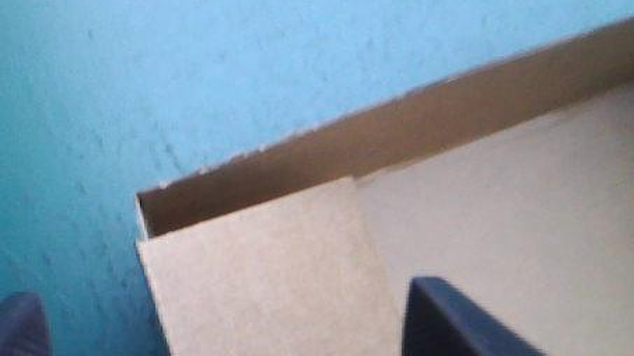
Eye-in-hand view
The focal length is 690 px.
The brown box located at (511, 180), relative to the gripper: left side or right side?
right

With 4 inches more along my pointing direction, would I still be short of the brown box? Return a boolean.
true

